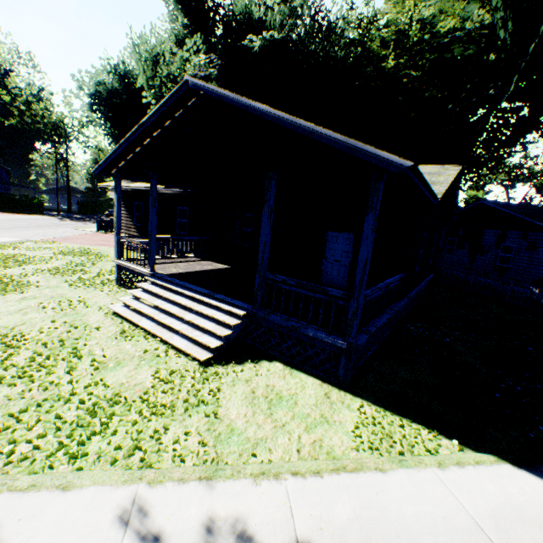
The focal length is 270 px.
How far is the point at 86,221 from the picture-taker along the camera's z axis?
4109 centimetres

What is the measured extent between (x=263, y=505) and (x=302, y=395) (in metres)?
2.39

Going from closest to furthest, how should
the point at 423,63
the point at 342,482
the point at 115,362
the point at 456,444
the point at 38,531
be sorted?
the point at 38,531, the point at 342,482, the point at 456,444, the point at 115,362, the point at 423,63

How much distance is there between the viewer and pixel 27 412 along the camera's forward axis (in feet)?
14.0

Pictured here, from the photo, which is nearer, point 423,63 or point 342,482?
point 342,482

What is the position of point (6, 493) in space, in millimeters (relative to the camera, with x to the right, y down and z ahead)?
(-2945, 2464, 3016)

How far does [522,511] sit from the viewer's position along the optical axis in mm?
3477

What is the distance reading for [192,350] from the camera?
638 centimetres

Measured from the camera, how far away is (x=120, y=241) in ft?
36.2

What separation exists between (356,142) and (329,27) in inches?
866

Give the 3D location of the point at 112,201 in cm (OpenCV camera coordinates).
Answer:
(-4413, -1942, 7531)

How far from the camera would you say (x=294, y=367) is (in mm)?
6480

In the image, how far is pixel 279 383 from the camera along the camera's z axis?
577cm

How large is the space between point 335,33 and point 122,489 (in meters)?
24.5

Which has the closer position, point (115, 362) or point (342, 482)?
point (342, 482)

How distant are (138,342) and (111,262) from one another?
10.7 meters

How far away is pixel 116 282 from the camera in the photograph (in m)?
11.4

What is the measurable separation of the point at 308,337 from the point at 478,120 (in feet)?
74.5

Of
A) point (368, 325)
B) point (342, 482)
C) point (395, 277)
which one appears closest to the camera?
point (342, 482)

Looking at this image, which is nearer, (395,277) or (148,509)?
(148,509)

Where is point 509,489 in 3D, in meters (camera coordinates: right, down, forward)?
(3.29, 3.02, 3.76)

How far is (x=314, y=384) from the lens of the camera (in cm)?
588

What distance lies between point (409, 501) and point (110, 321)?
7.89 metres
